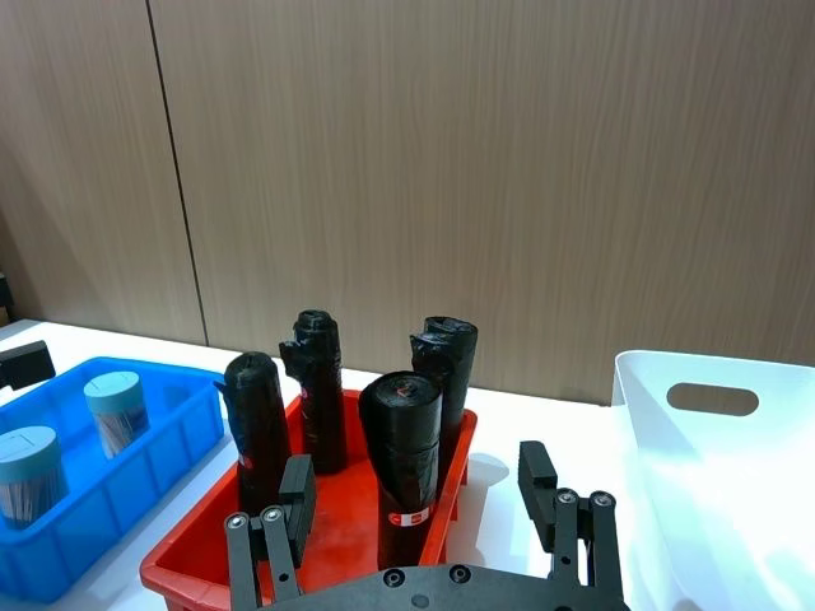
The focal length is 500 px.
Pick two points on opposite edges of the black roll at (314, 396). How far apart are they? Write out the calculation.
Physical size ≈ 16.0 cm
Edge pixels: (305, 311), (323, 473)
Size in pixels = √((323 - 305)² + (473 - 311)²) = 163 px
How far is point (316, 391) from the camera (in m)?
0.456
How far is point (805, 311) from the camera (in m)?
0.500
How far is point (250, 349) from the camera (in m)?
0.745
